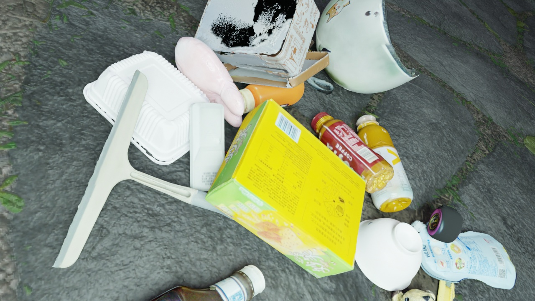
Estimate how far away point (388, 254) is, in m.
0.557
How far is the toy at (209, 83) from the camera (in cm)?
60.4
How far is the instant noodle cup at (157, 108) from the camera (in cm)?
57.1
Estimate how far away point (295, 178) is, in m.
0.497
